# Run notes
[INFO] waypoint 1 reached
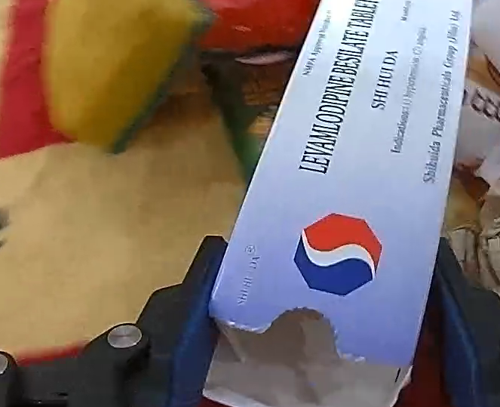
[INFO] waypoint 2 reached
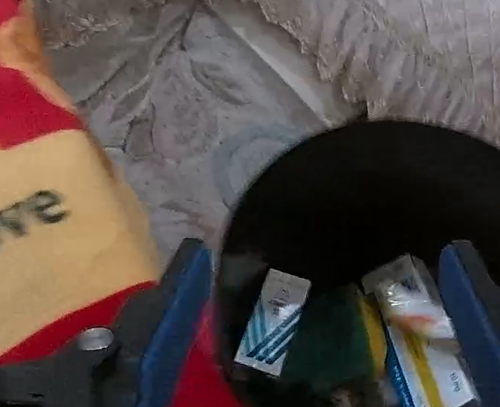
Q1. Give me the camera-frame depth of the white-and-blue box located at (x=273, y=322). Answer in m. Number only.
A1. 0.289

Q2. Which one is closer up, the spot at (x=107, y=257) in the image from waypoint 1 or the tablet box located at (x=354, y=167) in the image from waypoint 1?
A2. tablet box located at (x=354, y=167) in the image from waypoint 1

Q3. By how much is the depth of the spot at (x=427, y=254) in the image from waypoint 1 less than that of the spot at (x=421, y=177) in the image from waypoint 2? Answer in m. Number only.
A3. 0.174

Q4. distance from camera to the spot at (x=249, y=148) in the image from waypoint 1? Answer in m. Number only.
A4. 0.162

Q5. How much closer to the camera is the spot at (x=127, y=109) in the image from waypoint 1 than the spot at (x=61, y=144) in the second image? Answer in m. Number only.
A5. 0.041

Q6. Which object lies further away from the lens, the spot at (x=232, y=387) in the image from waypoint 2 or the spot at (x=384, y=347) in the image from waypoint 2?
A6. spot at (x=384, y=347) in the image from waypoint 2

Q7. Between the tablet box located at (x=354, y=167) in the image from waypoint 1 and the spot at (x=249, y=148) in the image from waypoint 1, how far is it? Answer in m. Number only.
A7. 0.065

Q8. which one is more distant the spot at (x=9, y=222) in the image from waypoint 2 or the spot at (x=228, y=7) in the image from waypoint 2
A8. spot at (x=228, y=7) in the image from waypoint 2

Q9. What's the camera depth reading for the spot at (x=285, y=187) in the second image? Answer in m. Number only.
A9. 0.239

